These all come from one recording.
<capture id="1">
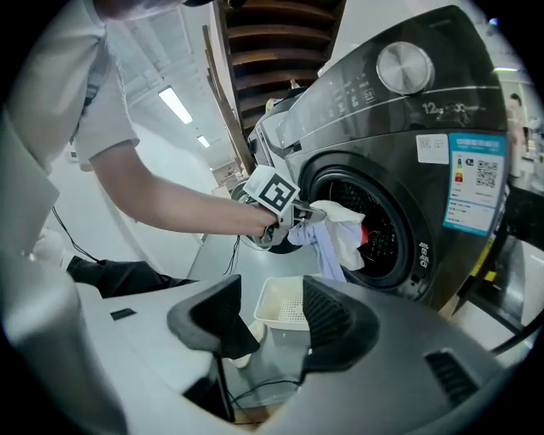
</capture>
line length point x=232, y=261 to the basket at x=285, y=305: 82.8 cm
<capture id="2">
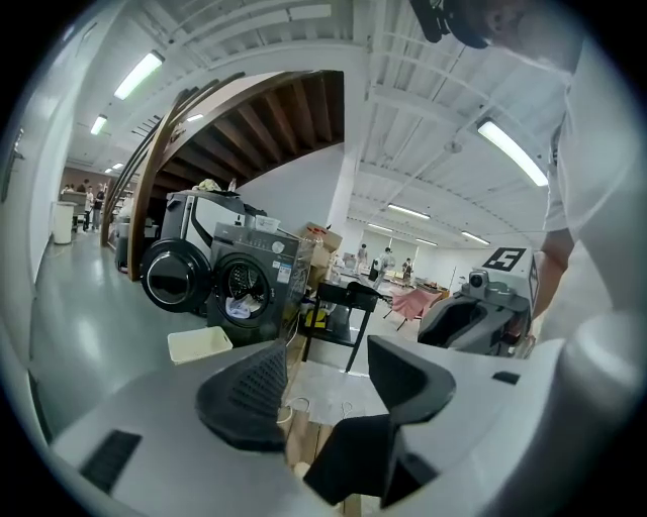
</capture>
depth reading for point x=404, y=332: 237.6 cm
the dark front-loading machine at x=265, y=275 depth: 83.9 cm
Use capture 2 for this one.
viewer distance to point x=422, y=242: 471.9 cm
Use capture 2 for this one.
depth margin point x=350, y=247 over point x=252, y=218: 296.5 cm
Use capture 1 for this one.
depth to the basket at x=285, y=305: 64.7 cm
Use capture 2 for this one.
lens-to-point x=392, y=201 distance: 386.3 cm
